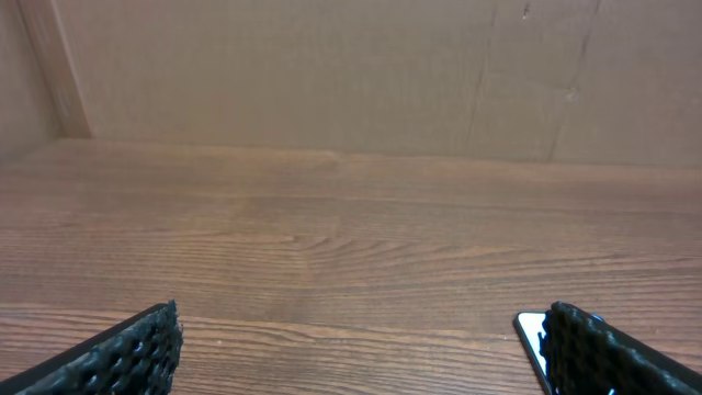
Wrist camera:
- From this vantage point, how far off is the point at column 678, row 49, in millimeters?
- Approximately 526 millimeters
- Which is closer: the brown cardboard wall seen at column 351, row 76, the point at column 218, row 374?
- The point at column 218, row 374
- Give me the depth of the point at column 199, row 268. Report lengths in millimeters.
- Approximately 354 millimeters
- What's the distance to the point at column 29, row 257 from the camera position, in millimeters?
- Approximately 360 millimeters
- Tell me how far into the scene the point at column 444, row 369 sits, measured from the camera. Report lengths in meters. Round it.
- Approximately 0.27 meters
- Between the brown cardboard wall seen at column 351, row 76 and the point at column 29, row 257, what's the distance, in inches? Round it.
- Approximately 18 inches
